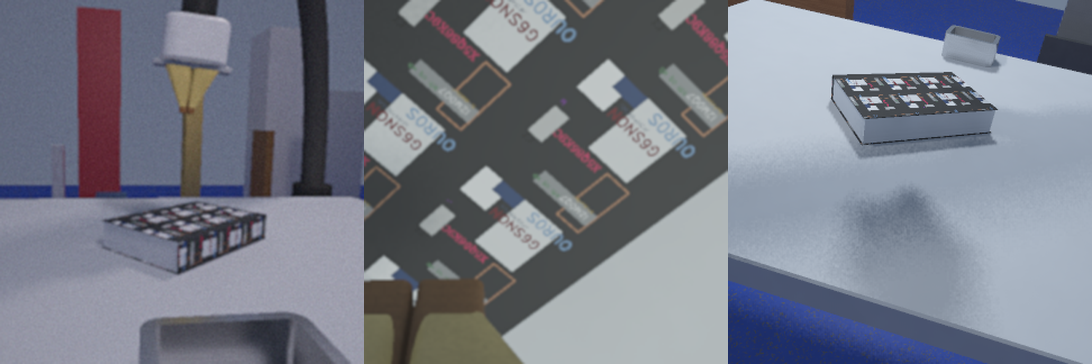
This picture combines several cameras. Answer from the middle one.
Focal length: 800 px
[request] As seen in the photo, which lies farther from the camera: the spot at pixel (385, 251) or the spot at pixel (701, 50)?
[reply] the spot at pixel (385, 251)
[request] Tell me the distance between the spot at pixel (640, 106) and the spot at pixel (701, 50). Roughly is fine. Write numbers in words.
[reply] one inch
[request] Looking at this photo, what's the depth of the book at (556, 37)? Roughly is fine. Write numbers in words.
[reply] nine inches
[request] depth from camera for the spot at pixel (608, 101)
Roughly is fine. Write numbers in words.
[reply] nine inches
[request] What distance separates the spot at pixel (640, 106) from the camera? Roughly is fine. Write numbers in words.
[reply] nine inches
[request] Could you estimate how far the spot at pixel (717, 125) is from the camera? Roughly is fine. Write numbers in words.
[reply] nine inches
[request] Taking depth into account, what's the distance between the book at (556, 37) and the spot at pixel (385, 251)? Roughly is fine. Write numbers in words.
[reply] four inches
